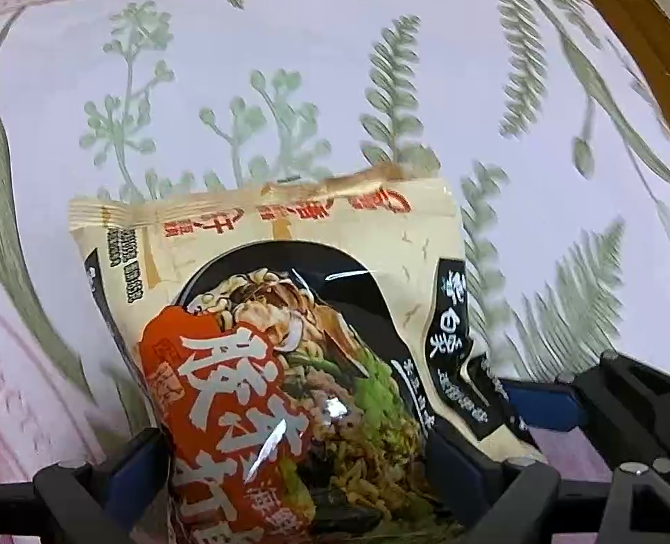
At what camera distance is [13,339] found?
7.66 inches

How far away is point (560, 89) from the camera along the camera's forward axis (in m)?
0.32

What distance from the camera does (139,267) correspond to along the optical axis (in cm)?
14.5

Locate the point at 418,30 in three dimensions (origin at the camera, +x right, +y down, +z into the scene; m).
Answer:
(0.057, -0.159, 0.312)

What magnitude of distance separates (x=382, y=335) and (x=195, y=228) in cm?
6.4

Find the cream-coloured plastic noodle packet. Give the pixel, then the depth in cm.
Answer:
[288,368], 13.5 cm

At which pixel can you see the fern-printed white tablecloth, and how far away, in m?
(358, 63), 0.288 m

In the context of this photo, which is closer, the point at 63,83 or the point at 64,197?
the point at 64,197

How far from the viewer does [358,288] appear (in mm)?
153

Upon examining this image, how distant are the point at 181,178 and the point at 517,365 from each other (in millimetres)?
187

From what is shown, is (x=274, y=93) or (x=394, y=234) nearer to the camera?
(x=394, y=234)

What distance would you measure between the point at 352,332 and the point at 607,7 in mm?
1640

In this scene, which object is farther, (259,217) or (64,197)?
(64,197)

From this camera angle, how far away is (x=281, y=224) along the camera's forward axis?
0.16 m

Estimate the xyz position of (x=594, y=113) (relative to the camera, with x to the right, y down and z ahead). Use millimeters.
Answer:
(183, -114, 321)

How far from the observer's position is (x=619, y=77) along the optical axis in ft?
1.18

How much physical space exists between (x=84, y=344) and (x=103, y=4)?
0.22 meters

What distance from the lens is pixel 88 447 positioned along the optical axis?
0.615 feet

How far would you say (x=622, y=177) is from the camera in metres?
0.31
